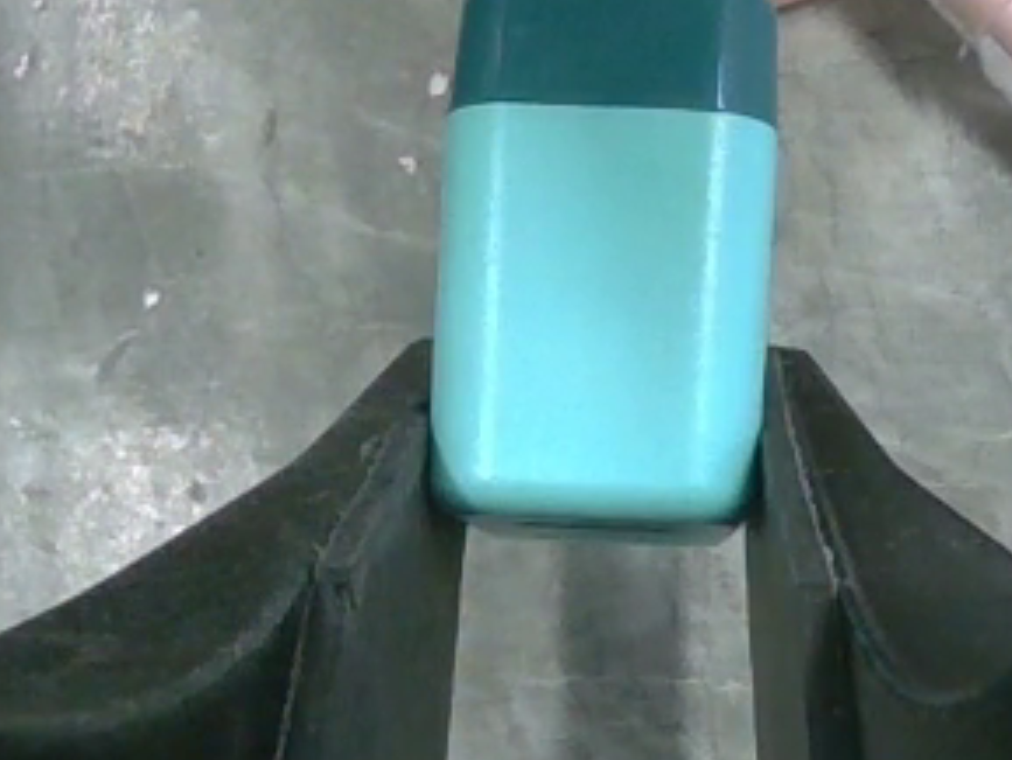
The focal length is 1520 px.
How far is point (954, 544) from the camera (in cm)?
9.4
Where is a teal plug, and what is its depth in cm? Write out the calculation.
Pixel: (604, 278)
Edges: (442, 242), (767, 260)
Span in pixels = sqrt((767 - 442)**2 + (260 - 242)**2) = 325 px
Physical span ~ 2.6 cm
Depth = focal length * physical span / span in pixels = 1520 * 2.6 / 325 = 12.2 cm
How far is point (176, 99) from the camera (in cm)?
19.7
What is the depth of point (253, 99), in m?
0.197
